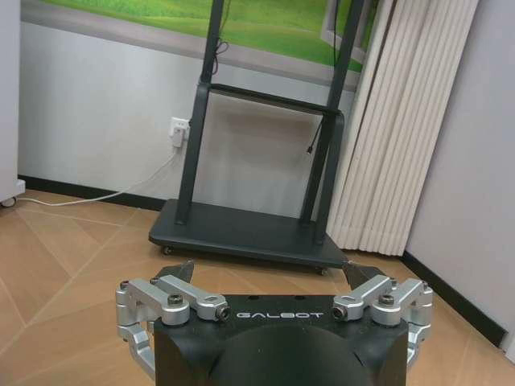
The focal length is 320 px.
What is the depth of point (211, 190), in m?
1.446
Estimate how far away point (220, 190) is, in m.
1.448
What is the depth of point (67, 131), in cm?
134.4
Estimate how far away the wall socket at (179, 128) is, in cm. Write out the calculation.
True span ≈ 12.6 cm
Endpoints: (179, 118), (179, 147)
Span in the image = 147 − 118 = 29 px
Depth = focal length × true span / span in the image = 320 × 12.6 / 29 = 139.0 cm
